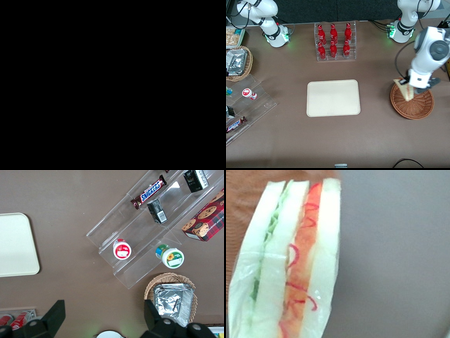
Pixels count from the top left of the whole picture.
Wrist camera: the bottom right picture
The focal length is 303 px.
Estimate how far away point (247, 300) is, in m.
0.130
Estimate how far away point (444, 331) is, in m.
0.423
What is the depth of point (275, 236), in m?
0.147
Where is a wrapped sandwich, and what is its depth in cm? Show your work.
Location: (284, 293)
Opposite edges: (228, 299), (329, 316)
Size in the image = √((329 - 228)² + (316 - 299)²) = 102 px
True size ≈ 4.4 cm
Depth = focal length · true size / size in the image = 303 · 4.4 / 102 = 13.1 cm
